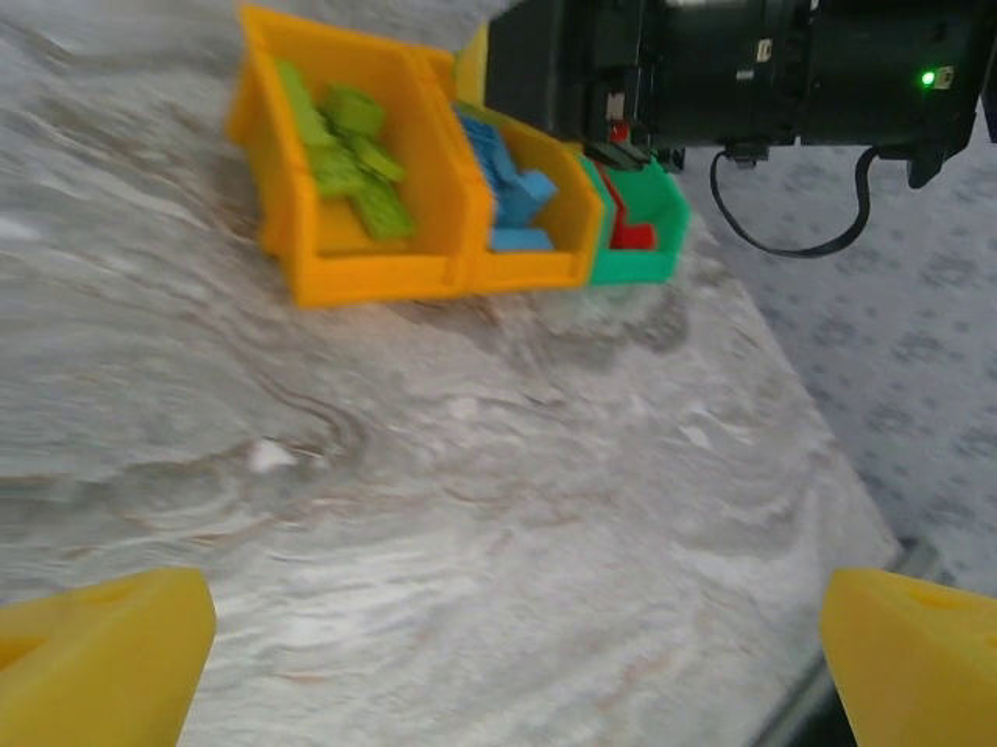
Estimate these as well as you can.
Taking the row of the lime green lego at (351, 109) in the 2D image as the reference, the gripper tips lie below it.
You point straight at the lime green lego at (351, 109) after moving 0.111 metres left and 0.056 metres up.
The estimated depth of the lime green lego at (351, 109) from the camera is 0.412 metres.
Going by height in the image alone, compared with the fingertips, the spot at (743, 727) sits lower.
